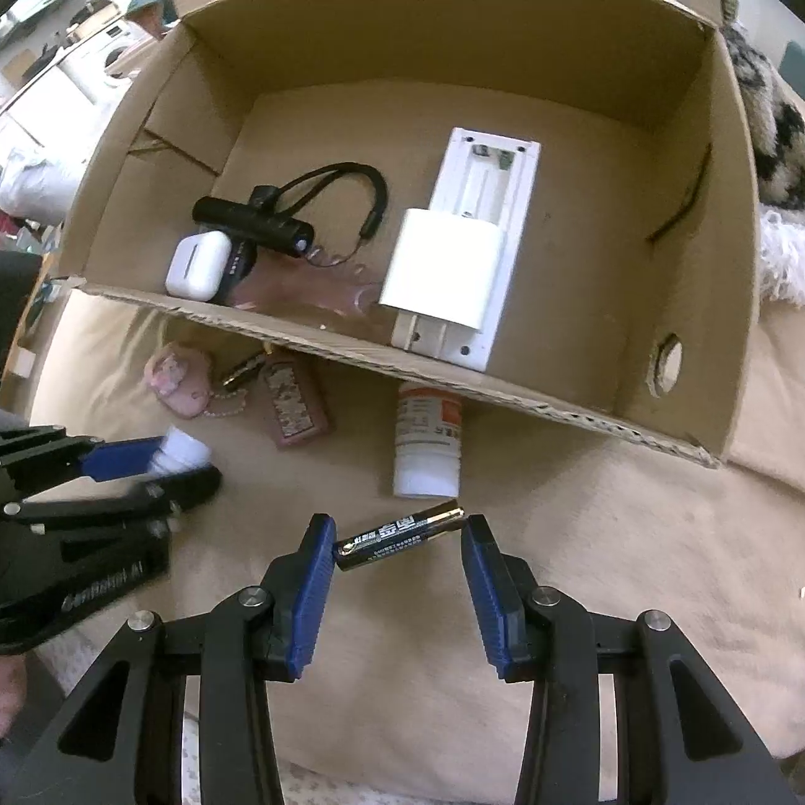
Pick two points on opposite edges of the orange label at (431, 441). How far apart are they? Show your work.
Real size ≈ 2.6 cm
Endpoints: (394, 440), (461, 442)
Apparent size = √((461 − 394)² + (442 − 440)²) = 67 px
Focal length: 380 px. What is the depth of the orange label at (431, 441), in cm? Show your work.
Distance from the camera = focal length × real size / apparent size = 380 × 2.6 / 67 = 14.7 cm
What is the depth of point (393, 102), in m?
0.169
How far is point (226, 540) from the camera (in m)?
0.167
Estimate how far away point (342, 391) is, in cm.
17.6
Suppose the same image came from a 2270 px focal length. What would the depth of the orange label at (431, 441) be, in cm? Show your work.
Distance from the camera = focal length × real size / apparent size = 2270 × 2.6 / 67 = 88.1 cm
